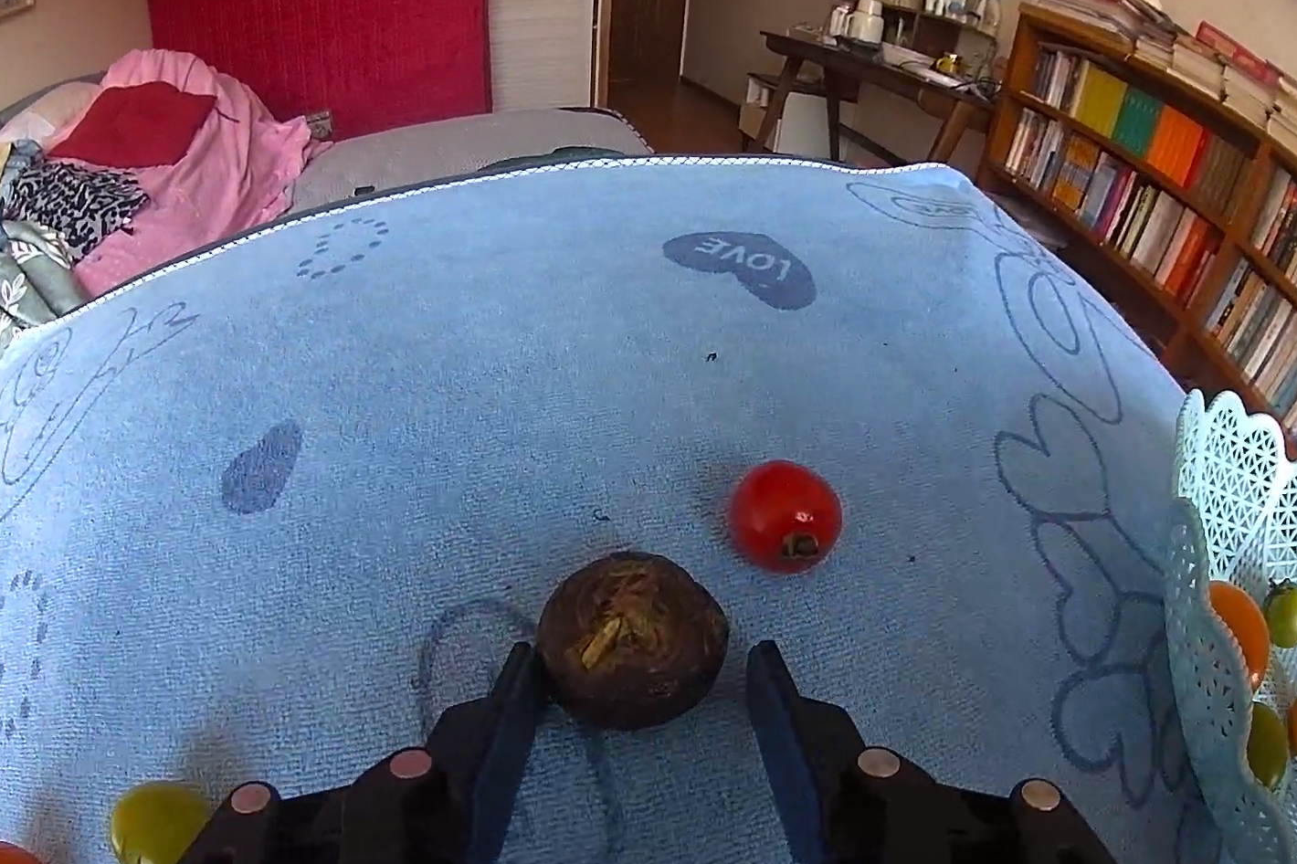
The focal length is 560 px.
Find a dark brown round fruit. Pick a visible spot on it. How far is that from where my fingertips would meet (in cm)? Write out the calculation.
Where the fingertips would meet: pixel (643, 659), depth ≈ 13.1 cm
Dark brown round fruit: pixel (632, 641), depth ≈ 10.7 cm
Ahead = object depth - fingertip depth = 10.7 - 13.1 = -2.4 cm
Right of the fingertips ≈ -0.2 cm
Down from the fingertips ≈ -1.0 cm
Total distance = √(ahead² + right² + down²) = √((-2.4)² + (-0.2)² + (-1.0)²) = 2.6 cm
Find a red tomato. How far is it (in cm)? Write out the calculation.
Location: (785, 517)
Edge pixels: (736, 489), (831, 547)
Size in pixels = √((831 - 736)² + (547 - 489)²) = 111 px
Physical size ≈ 2.8 cm
Distance = focal length · physical size / size in pixels = 560 · 2.8 / 111 = 14.1 cm
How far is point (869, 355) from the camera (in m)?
0.201
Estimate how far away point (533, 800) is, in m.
0.108
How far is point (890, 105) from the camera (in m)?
1.760
